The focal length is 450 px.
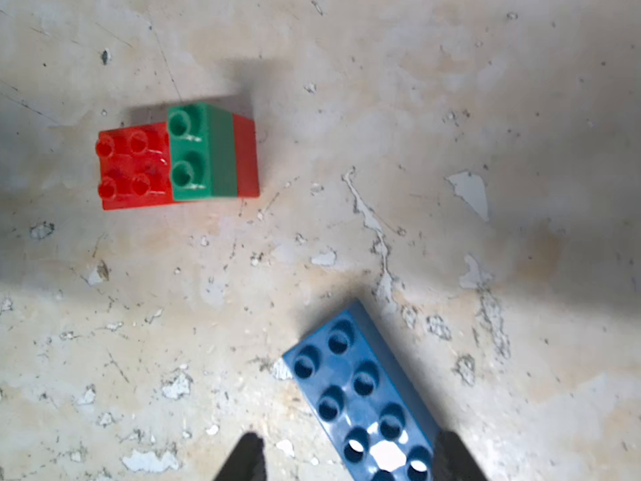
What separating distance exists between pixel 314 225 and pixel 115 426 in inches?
5.23

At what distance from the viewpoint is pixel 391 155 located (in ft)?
0.568

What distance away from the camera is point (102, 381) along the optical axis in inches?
8.73

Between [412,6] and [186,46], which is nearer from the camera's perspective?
[412,6]

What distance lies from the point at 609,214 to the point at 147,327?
195 mm

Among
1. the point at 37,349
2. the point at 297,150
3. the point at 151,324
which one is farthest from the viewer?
the point at 37,349

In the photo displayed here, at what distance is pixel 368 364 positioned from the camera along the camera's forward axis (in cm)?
16.3

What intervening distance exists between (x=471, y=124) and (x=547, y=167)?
0.031 meters

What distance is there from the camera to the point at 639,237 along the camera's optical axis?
151mm

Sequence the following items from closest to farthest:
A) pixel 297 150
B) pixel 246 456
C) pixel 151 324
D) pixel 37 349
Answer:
pixel 246 456, pixel 297 150, pixel 151 324, pixel 37 349

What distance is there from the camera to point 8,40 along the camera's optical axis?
0.741 ft

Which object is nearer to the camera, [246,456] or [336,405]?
[246,456]

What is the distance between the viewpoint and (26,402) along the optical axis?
23.6cm

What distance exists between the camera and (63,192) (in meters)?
0.221

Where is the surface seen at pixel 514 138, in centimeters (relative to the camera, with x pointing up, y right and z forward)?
(3.5, 7.2, 16.0)

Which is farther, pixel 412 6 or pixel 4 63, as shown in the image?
pixel 4 63

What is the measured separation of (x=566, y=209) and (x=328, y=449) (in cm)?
12.7

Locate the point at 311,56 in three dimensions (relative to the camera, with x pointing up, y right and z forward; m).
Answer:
(0.071, -0.003, 0.179)

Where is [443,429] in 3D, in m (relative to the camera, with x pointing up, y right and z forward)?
(-0.066, 0.047, 0.174)

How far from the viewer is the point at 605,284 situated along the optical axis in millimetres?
155

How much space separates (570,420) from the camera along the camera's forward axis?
0.162 m

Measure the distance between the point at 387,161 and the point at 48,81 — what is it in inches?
6.81

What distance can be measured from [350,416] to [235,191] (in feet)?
0.287
